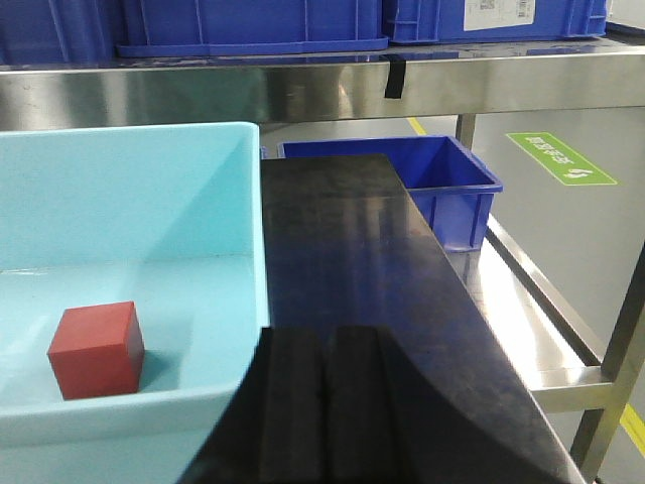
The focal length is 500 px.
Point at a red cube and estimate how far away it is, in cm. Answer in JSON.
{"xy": [97, 350], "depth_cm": 24.5}
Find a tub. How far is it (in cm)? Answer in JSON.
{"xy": [130, 160], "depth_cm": 33.1}
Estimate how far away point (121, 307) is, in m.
0.27
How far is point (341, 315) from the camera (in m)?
0.32
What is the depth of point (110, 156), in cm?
32.8
